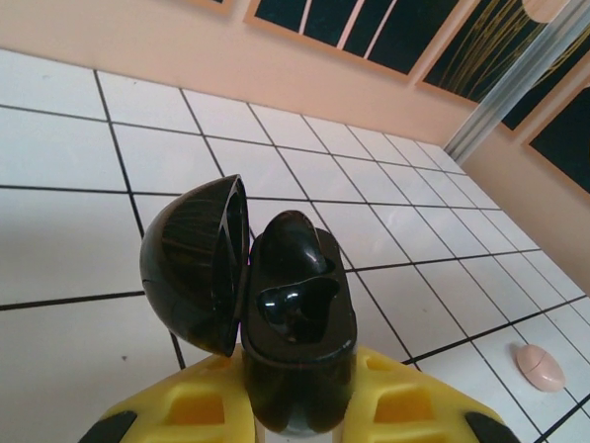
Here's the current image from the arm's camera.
camera depth of the case at pixel (294,314): 7 centimeters.
less depth (pixel (582,407) vs the lid at pixel (195,264)): The lid at pixel (195,264).
range to pixel (304,307): 7 centimeters.
farther of pixel (514,350) and pixel (374,416): Pixel (514,350).
